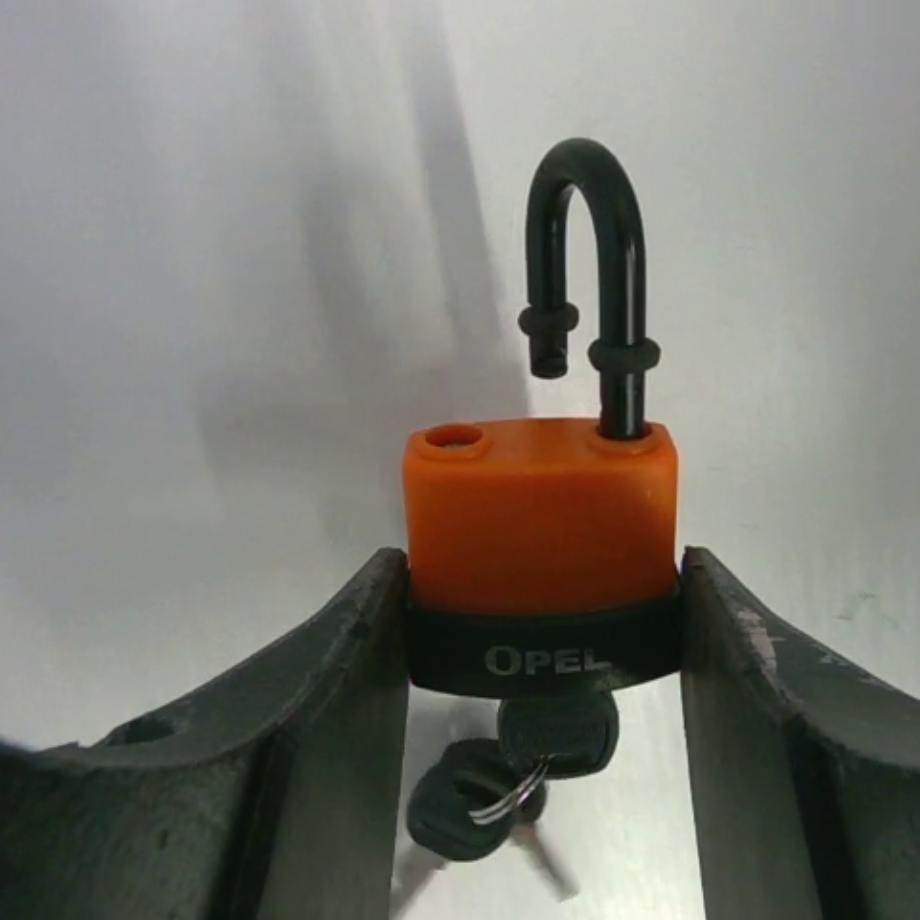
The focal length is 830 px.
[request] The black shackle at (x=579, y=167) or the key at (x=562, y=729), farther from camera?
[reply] The key.
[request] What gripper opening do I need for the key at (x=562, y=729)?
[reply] 2.0cm.
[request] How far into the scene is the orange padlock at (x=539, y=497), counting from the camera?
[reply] 11.9cm.
